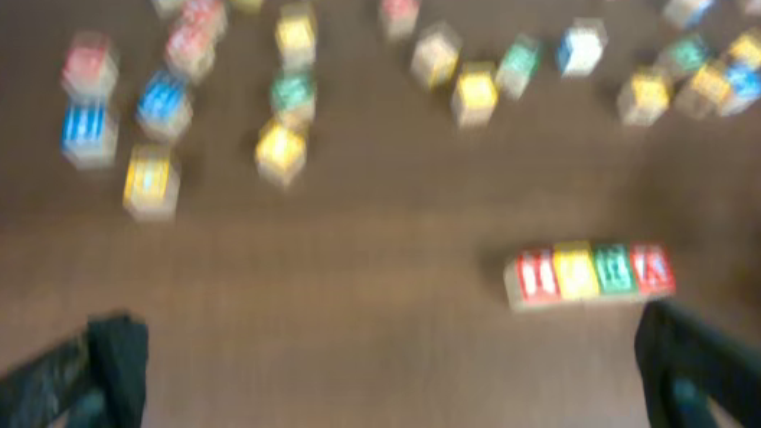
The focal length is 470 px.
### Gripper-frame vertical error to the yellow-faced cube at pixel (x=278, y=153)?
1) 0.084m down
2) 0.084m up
1

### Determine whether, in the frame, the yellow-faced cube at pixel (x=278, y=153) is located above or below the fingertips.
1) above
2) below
1

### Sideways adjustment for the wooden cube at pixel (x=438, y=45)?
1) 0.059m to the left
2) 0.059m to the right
2

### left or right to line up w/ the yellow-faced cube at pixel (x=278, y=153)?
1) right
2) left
2

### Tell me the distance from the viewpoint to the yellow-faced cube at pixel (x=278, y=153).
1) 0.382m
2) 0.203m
1

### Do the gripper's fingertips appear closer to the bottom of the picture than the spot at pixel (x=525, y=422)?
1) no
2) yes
1

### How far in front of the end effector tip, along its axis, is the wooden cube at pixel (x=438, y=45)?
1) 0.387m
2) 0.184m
1

